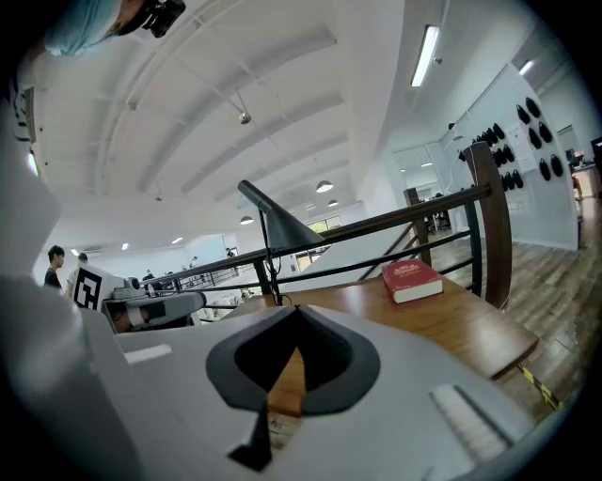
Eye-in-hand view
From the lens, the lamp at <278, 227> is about 0.4 m away.
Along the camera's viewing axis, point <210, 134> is 2.5 m out.
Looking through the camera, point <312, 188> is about 6.3 m away.
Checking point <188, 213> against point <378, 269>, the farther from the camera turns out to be point <188, 213>.
